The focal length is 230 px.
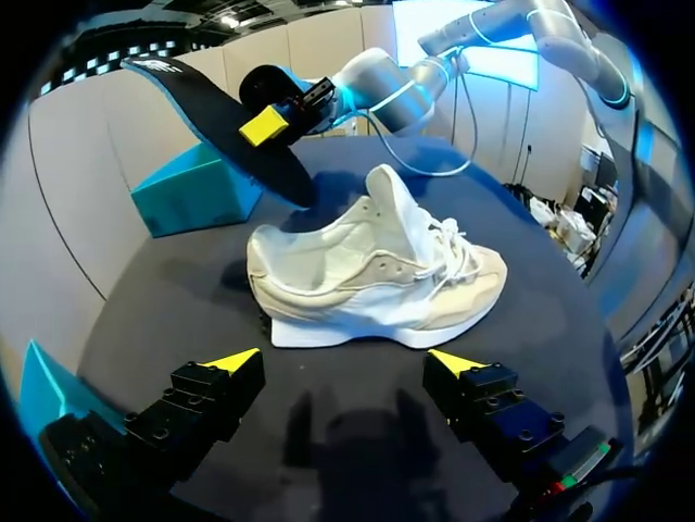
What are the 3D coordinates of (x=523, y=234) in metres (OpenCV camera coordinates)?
(0.351, -0.063, 0.347)

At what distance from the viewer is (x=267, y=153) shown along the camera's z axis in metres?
0.161

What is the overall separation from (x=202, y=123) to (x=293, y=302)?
154 millimetres

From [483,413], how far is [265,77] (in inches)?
12.93

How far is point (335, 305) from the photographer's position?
181 mm

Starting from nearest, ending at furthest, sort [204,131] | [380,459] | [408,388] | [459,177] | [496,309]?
[204,131] → [380,459] → [408,388] → [496,309] → [459,177]

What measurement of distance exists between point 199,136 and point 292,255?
0.459ft

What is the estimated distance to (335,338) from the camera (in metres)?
0.226

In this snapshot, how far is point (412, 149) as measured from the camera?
710mm

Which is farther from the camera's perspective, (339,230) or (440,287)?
(339,230)

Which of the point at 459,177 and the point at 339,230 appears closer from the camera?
the point at 339,230

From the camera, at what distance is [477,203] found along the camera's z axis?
1.407 ft

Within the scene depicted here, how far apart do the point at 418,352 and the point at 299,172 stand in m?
0.211

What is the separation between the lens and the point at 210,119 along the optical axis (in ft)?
0.380

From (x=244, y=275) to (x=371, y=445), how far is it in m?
0.277

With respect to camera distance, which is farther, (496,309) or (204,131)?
(496,309)

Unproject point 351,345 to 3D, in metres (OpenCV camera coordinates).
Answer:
(0.007, 0.083, 0.233)

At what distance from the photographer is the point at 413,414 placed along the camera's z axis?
174 millimetres

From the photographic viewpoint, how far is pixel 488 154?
1.757 metres

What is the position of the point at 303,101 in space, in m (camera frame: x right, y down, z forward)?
(-0.044, -0.176, 0.197)

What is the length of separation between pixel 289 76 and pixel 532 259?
1.481ft

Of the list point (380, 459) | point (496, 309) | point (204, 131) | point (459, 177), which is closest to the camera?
point (204, 131)

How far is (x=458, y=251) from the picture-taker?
0.205 metres
